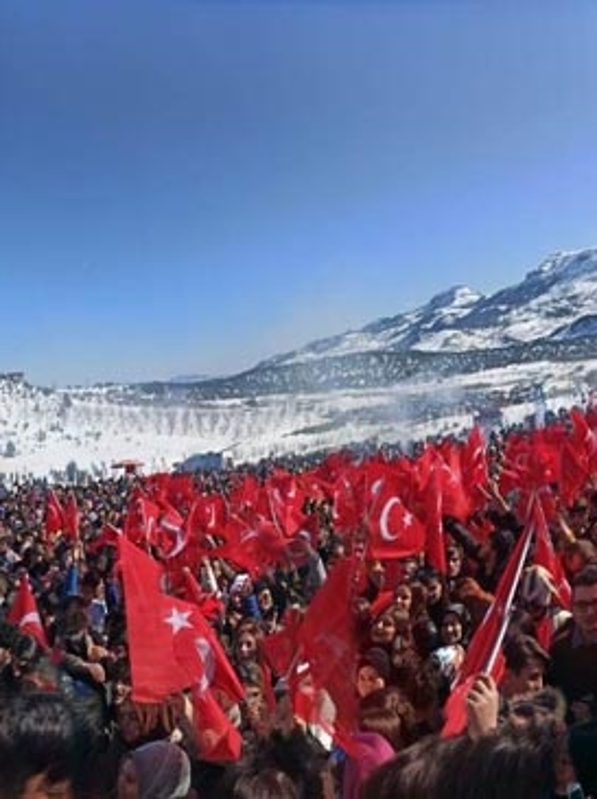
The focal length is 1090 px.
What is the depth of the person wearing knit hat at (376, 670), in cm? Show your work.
Edges: (370, 648), (368, 697)
Real size ≈ 22.6 cm
Apparent size = √((370 - 368)² + (697 - 648)²) = 49 px
Depth = focal length × real size / apparent size = 1090 × 22.6 / 49 = 502.7 cm
